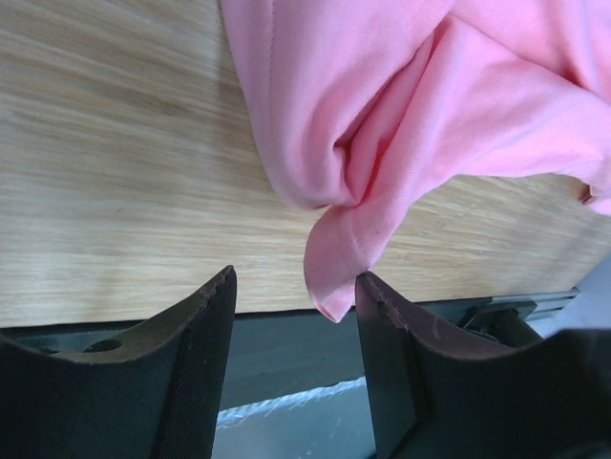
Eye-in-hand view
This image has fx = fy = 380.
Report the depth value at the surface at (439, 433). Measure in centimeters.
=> 6.5
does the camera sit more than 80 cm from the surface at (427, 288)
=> no
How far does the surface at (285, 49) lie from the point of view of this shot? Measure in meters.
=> 0.122
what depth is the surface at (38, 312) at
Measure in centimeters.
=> 16.2
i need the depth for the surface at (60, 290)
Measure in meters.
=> 0.160
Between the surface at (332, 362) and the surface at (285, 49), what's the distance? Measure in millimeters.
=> 281
